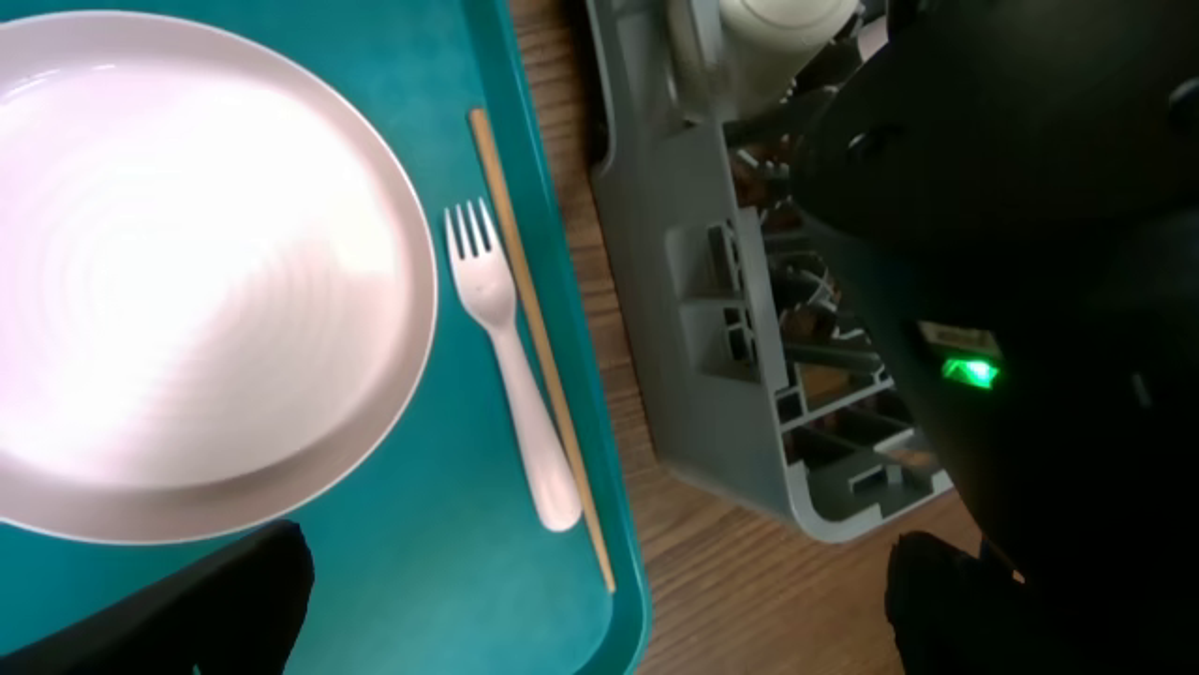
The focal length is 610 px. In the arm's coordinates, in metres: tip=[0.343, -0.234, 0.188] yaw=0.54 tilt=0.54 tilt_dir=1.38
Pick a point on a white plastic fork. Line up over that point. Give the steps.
White plastic fork: at (484, 284)
Going straight down, the gripper lands at: (438, 387)
Error right in the image ~ 0.018 m
Error up in the image ~ 0.046 m
Image right, in the arm's axes = (cos(yaw), sin(yaw)) = (cos(0.54), sin(0.54)) = (0.858, 0.514)
Image up, in the arm's axes = (-sin(yaw), cos(yaw)) = (-0.514, 0.858)
Move = error right * image right + error up * image up = 0.018 * (0.858, 0.514) + 0.046 * (-0.514, 0.858) = (-0.008, 0.049) m
Goal = tip + move = (0.343, -0.234) + (-0.008, 0.049) = (0.335, -0.185) m
Length of the move = sqrt((-0.008)**2 + 0.049**2) = 0.050 m
Already lined up (within 0.02 m)? 0.050 >= 0.02, so no
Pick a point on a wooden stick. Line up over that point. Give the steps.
Wooden stick: at (480, 124)
Going straight down, the gripper lands at: (438, 387)
Error right in the image ~ 0.016 m
Error up in the image ~ 0.115 m
Image right, in the arm's axes = (cos(yaw), sin(yaw)) = (cos(0.54), sin(0.54)) = (0.858, 0.514)
Image up, in the arm's axes = (-sin(yaw), cos(yaw)) = (-0.514, 0.858)
Move = error right * image right + error up * image up = 0.016 * (0.858, 0.514) + 0.115 * (-0.514, 0.858) = (-0.045, 0.107) m
Goal = tip + move = (0.343, -0.234) + (-0.045, 0.107) = (0.298, -0.127) m
Length of the move = sqrt((-0.045)**2 + 0.107**2) = 0.116 m
Already lined up (within 0.02 m)? 0.116 >= 0.02, so no
